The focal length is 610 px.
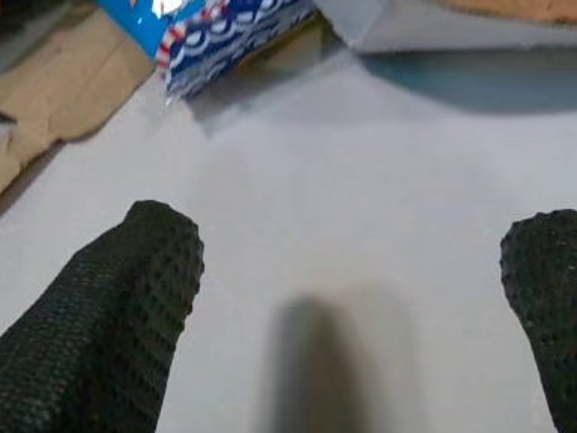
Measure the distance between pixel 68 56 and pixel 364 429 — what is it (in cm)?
18.9

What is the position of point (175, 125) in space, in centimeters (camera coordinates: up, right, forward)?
(3.1, -3.9, 20.6)

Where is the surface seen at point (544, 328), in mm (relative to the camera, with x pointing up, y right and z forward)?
(-16, 37, 88)

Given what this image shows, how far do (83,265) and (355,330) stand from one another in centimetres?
7.8

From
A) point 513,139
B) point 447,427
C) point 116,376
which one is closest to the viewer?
point 116,376

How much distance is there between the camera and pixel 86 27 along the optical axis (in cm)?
25.3

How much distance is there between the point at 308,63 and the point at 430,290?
10.3cm

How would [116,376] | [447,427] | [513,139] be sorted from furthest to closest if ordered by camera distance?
1. [513,139]
2. [447,427]
3. [116,376]

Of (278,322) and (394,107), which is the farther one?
(394,107)

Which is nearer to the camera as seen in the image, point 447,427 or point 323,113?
point 447,427

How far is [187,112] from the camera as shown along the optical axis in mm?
210

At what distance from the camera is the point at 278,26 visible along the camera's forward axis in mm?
205

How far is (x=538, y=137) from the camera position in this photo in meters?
0.166

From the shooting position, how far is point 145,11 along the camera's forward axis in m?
0.207

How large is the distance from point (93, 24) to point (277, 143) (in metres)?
0.117

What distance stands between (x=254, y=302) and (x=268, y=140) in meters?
0.060

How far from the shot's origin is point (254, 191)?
178 millimetres

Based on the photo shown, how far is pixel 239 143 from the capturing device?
7.58 inches

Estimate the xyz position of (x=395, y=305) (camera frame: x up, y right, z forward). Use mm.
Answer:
(-21, 25, 142)

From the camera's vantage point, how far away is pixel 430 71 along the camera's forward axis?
194 millimetres

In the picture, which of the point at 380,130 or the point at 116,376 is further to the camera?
the point at 380,130

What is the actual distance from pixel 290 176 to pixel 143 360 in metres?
0.106

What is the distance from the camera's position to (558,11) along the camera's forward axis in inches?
7.23
